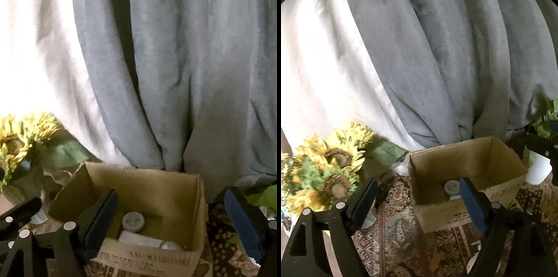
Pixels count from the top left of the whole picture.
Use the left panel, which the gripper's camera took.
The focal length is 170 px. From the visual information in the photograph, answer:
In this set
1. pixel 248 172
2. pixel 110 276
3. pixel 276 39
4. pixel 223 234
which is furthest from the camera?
pixel 248 172

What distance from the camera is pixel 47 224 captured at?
1.184 feet

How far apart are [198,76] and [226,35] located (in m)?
0.12

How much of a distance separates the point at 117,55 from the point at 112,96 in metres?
0.07

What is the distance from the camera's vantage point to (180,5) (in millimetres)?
209

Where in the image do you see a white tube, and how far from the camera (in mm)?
[139, 240], 302 mm

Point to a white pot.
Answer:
[254, 261]

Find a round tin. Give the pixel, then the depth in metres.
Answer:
(134, 221), 0.344 metres

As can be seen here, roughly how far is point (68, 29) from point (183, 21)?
0.26 m

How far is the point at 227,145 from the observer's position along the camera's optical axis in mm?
245

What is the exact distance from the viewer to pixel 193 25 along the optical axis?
0.23 metres

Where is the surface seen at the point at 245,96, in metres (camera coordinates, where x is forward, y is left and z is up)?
(0.203, -0.145, 0.060)

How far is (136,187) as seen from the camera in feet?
1.07

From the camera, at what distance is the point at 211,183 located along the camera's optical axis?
0.30 metres

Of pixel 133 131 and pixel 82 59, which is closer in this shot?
pixel 133 131

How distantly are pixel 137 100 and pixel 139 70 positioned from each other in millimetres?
50

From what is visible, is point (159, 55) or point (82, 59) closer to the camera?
point (159, 55)

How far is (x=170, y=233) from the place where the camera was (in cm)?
31.9

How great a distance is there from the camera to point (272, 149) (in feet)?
0.87

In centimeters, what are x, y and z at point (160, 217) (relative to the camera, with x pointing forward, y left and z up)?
(35.2, -4.4, -17.3)
